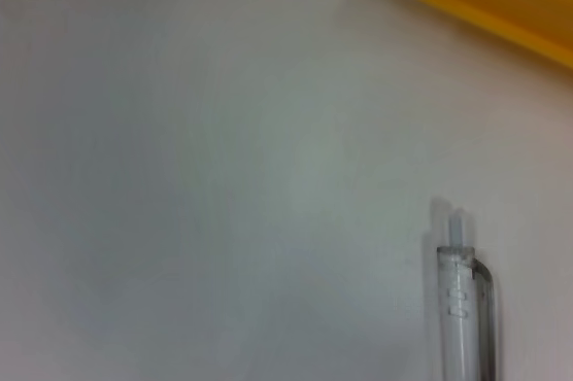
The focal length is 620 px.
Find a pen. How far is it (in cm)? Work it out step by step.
Pixel: (468, 322)
Edges: (441, 317), (495, 314)
Span in pixels = √((495 - 441)² + (317 - 314)²) = 54 px
Real span ≈ 1.6 cm
Depth = focal length · real span / span in pixels = 620 · 1.6 / 54 = 18.4 cm
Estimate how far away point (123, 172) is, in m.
0.195
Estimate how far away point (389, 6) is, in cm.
19.5
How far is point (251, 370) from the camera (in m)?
0.189
